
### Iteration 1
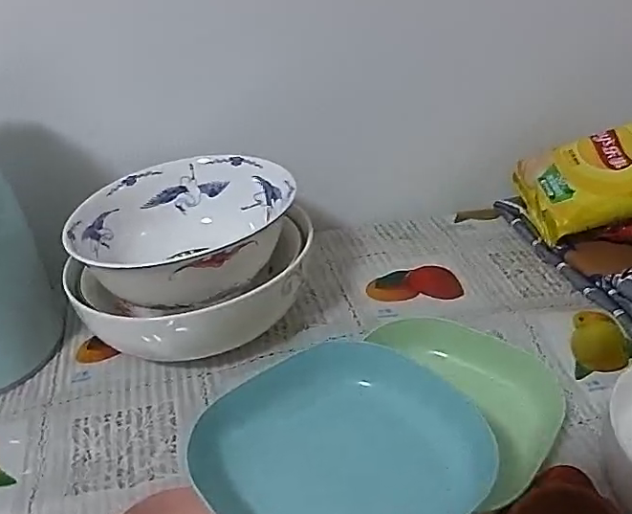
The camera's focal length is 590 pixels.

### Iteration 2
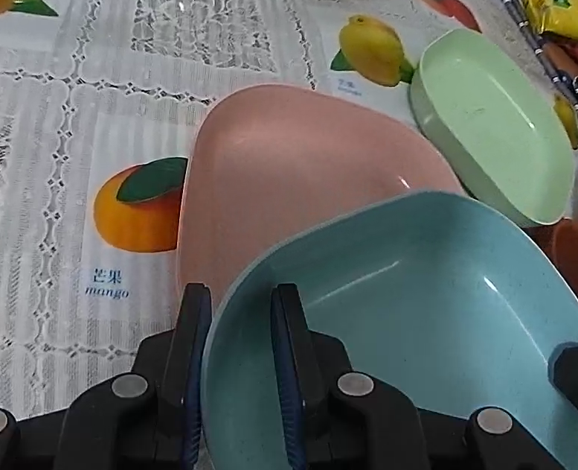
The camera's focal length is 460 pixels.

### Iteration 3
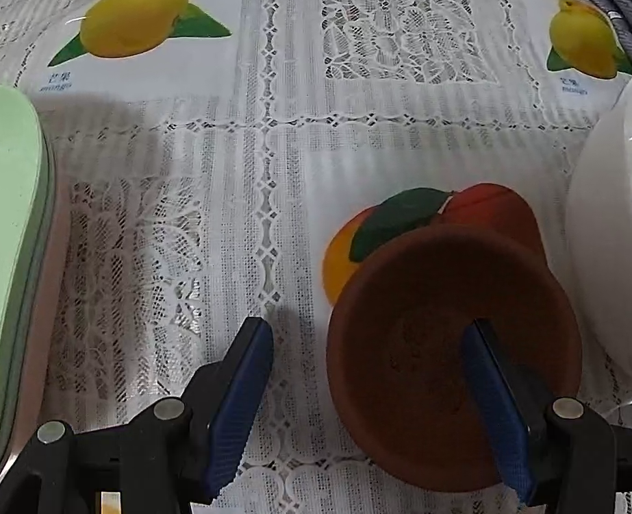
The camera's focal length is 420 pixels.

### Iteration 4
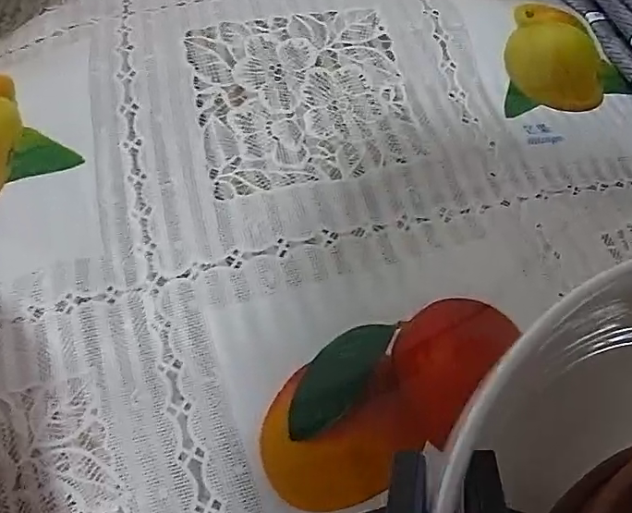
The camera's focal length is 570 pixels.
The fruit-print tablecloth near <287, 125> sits 19 centimetres from the camera.
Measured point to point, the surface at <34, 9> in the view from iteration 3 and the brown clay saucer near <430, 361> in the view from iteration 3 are 27 centimetres apart.
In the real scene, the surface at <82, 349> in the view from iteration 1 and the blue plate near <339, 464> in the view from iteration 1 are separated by 26 centimetres, point to point.
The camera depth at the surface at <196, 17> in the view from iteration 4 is 22 centimetres.
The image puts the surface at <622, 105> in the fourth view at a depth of 22 centimetres.
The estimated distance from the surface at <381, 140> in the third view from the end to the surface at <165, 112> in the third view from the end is 11 centimetres.
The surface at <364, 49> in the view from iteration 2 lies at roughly 28 centimetres from the camera.
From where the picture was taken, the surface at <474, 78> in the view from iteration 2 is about 32 centimetres away.
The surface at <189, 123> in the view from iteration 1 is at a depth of 51 centimetres.
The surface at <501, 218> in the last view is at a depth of 18 centimetres.
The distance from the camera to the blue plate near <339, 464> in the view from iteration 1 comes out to 30 centimetres.
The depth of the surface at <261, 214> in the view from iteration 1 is 49 centimetres.
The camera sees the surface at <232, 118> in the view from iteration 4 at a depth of 19 centimetres.
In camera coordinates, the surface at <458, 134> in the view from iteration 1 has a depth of 59 centimetres.
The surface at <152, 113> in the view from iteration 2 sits 20 centimetres from the camera.
